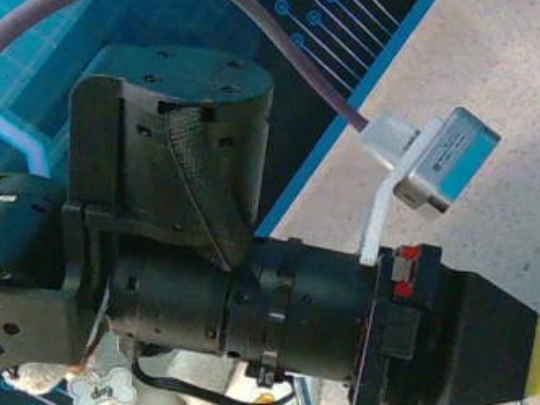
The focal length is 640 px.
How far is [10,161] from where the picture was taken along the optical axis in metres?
0.711

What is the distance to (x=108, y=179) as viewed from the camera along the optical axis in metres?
0.237

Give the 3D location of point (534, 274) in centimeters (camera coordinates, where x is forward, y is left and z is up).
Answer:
(35.2, -15.2, -4.1)

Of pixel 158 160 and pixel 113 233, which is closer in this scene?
pixel 158 160

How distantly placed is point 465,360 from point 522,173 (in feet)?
0.698

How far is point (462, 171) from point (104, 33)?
1.848 feet

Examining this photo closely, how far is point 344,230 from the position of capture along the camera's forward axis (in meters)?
0.587

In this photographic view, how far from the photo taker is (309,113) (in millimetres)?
816

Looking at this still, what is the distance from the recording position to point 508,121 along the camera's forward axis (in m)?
0.473

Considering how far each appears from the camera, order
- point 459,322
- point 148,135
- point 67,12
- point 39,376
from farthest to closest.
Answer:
point 67,12, point 39,376, point 459,322, point 148,135

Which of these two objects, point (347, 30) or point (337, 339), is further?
point (347, 30)

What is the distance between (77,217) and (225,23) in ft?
1.877

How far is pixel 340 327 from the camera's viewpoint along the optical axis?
9.89 inches

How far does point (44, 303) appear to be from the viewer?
239mm

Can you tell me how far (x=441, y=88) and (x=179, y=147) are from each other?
1.447ft

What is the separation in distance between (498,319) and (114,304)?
156 mm

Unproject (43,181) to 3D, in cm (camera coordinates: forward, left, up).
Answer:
(28.6, 9.7, 0.9)

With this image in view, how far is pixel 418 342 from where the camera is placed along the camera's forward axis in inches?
10.02

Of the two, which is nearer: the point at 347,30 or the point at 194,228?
the point at 194,228

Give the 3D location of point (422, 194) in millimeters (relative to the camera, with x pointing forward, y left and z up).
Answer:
(259, -63, 3)

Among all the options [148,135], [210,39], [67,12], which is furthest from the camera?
[210,39]

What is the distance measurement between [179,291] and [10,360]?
2.80 inches

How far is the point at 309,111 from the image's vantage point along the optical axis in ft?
2.678
